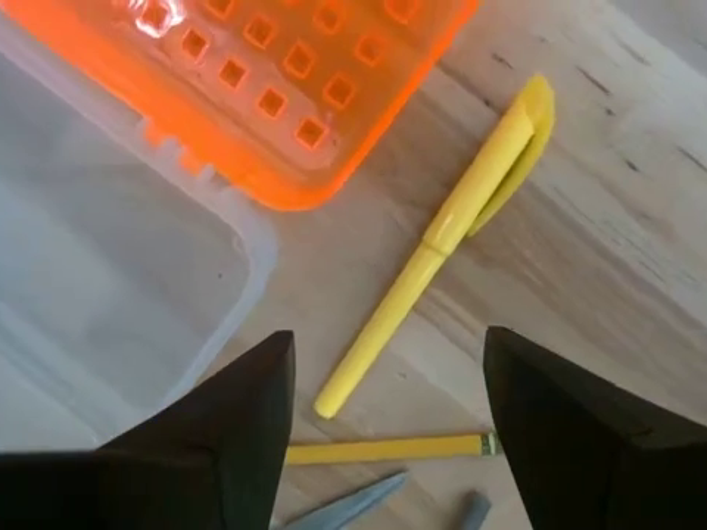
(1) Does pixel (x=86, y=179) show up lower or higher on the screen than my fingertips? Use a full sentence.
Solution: Pixel (x=86, y=179) is higher in the photo.
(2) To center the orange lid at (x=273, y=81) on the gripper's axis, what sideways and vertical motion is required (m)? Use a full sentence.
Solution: Aligning the claw with the orange lid at (x=273, y=81) in the tool frame takes 0.035 m left and 0.058 m up.
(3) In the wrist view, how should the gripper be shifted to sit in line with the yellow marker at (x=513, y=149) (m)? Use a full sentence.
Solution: To face the yellow marker at (x=513, y=149) head-on, the hand should translate 0.044 m right and 0.037 m up.
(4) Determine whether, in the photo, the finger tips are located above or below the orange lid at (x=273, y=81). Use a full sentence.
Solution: In the photo, the finger tips are below the orange lid at (x=273, y=81).
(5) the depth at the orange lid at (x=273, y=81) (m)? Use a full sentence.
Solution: The z-distance from the camera to the orange lid at (x=273, y=81) is 0.164 m.
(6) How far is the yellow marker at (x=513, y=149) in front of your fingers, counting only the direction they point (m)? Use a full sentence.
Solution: Counting only the direction the gripper points, the yellow marker at (x=513, y=149) is ahead of the jaw tips by 0.062 m.
